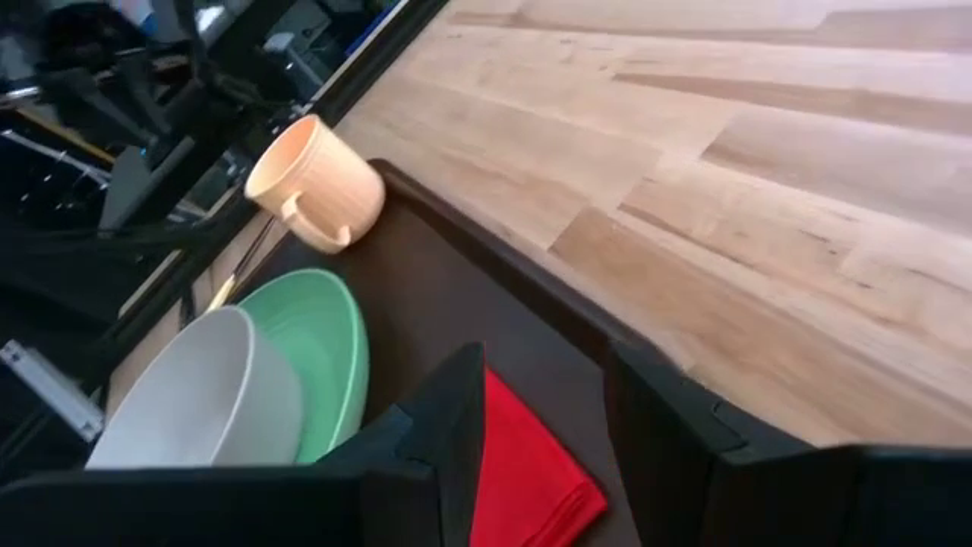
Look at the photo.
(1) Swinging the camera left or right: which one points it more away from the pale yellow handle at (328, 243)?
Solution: right
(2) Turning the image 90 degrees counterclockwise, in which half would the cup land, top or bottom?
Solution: bottom
